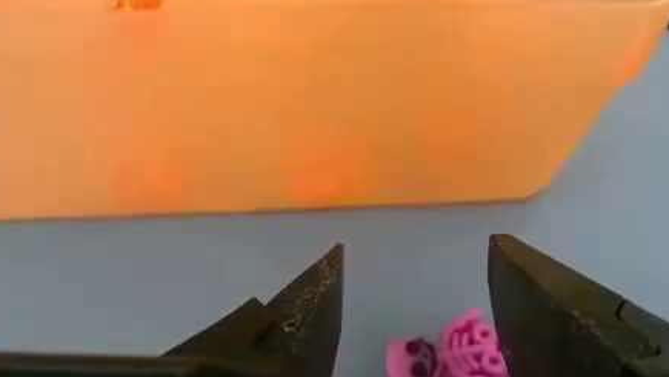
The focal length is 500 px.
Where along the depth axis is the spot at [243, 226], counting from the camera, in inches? The distance between the lens and the spot at [243, 226] is 5.7 in.
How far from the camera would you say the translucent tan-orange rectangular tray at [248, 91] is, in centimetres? The translucent tan-orange rectangular tray at [248, 91] lies at roughly 11.0 cm from the camera.
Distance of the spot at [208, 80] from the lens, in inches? The range from the camera to the spot at [208, 80] is 4.2 in.
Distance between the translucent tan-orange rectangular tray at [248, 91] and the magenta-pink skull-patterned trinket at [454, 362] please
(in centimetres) Straight-line distance, the translucent tan-orange rectangular tray at [248, 91] to the magenta-pink skull-patterned trinket at [454, 362]: 7.4 cm.
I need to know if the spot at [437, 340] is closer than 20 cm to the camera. yes
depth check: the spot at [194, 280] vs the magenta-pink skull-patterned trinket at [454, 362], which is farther Of the spot at [194, 280] and the magenta-pink skull-patterned trinket at [454, 362], the more distant from the viewpoint is the spot at [194, 280].
